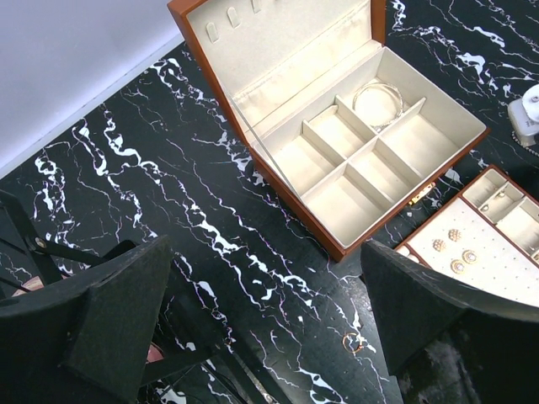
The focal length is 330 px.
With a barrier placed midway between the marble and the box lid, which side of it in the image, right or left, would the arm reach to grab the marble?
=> left
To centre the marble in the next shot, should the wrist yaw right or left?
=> left
